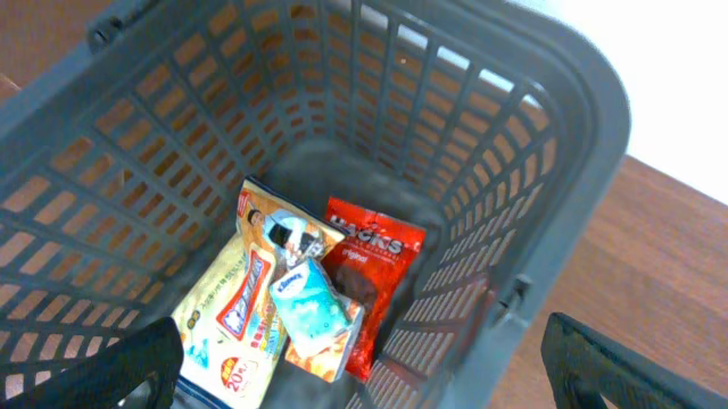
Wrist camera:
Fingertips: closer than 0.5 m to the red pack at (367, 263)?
yes
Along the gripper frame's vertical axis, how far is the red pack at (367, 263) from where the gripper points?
0.153 m down
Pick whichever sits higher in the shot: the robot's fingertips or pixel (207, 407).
the robot's fingertips
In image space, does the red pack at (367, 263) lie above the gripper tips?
yes
